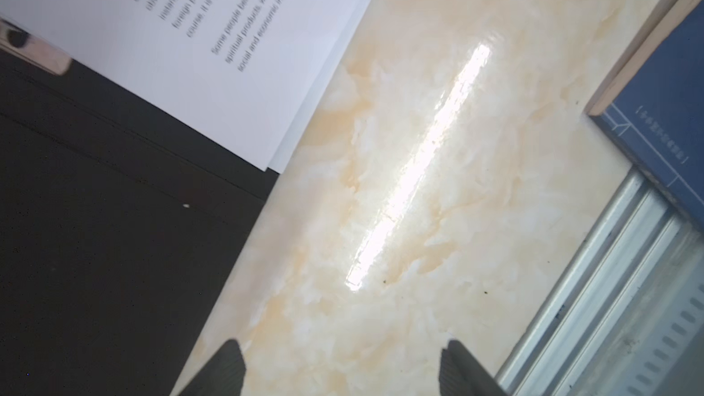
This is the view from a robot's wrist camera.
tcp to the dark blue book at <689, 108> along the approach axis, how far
11.4cm more.
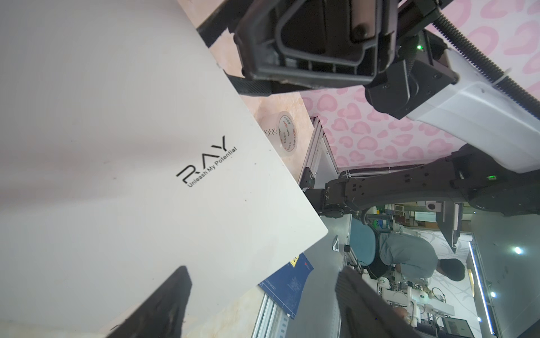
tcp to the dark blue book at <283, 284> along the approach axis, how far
21.9cm more.
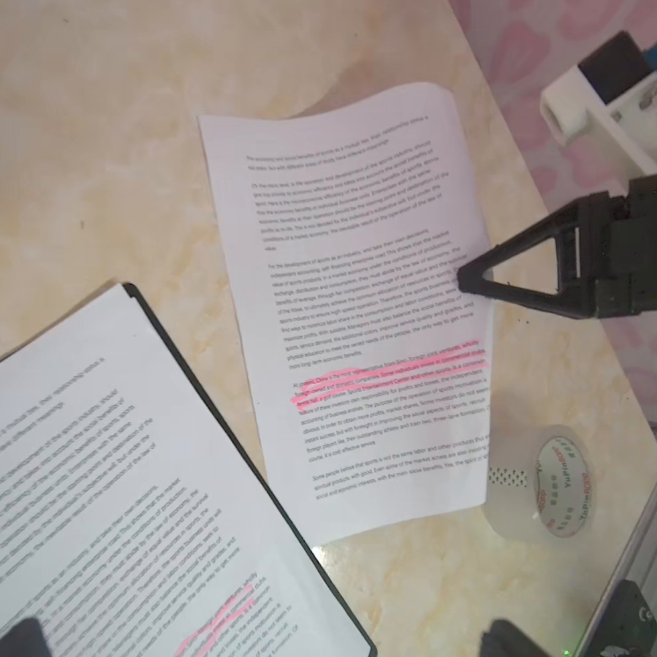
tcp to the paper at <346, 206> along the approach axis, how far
32.8cm more.
